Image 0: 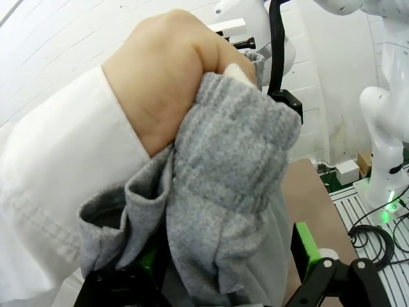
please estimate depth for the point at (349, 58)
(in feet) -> Maybe 4 feet.
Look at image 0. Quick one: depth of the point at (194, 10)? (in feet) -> I'd estimate 5 feet.
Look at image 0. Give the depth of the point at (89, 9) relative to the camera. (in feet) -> 4 feet, roughly.
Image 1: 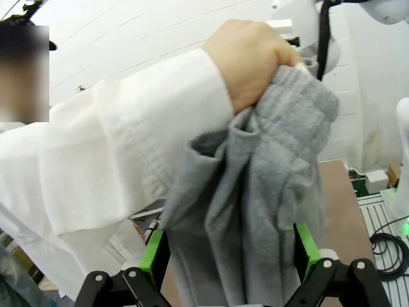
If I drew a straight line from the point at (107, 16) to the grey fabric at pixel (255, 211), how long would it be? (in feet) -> Around 7 feet.
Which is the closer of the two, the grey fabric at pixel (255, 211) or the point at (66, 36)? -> The grey fabric at pixel (255, 211) is nearer.
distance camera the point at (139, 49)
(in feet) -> 6 feet from the camera.
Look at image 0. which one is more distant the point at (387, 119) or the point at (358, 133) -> The farther one is the point at (358, 133).
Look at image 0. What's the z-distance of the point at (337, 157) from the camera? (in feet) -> 6 feet.
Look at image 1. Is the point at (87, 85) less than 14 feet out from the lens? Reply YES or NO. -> YES
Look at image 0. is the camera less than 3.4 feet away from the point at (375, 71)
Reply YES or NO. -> NO
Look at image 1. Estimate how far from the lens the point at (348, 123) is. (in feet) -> I'd say 5 feet.
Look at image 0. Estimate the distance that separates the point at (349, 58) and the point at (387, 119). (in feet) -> That's roughly 4 feet.
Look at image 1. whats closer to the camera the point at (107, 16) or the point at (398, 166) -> The point at (398, 166) sits closer.
